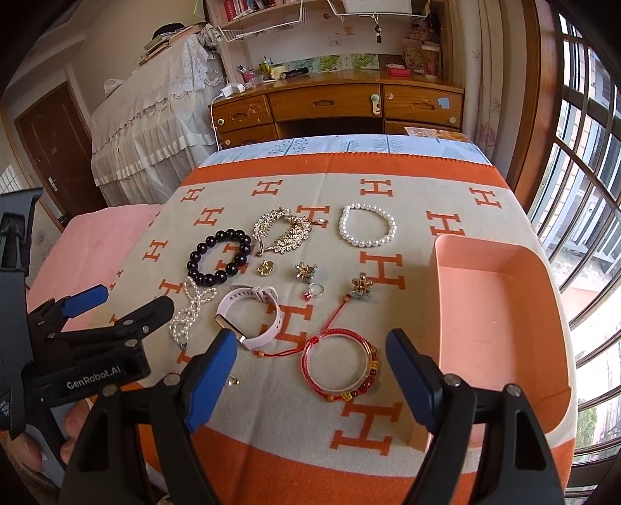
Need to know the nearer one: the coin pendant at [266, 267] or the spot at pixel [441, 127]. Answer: coin pendant at [266, 267]
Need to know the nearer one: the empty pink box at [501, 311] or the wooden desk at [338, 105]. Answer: empty pink box
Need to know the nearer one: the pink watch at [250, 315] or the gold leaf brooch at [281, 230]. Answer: pink watch
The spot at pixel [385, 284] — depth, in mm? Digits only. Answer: 225
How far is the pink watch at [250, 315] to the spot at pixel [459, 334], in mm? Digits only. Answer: 201
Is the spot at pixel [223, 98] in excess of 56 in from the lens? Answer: No
